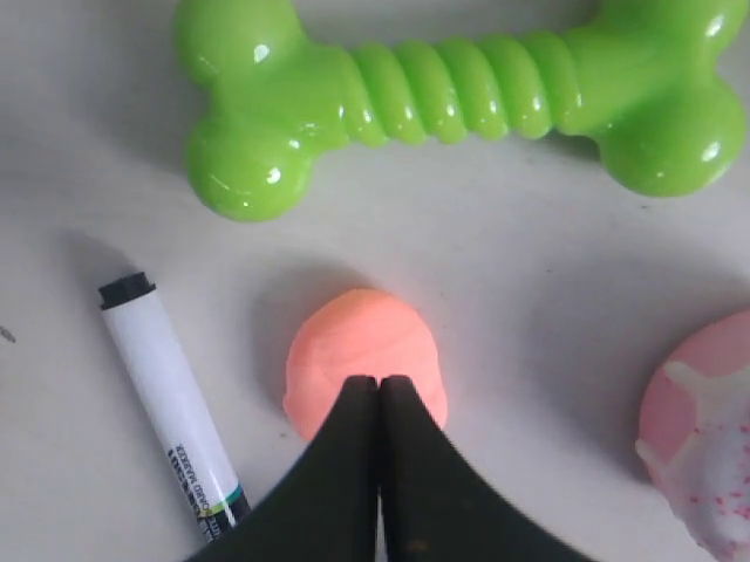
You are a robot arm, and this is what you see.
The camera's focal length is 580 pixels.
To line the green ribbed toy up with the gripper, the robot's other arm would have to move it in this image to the left.
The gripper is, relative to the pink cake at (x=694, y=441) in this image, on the left.
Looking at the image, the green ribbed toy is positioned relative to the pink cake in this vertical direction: up.
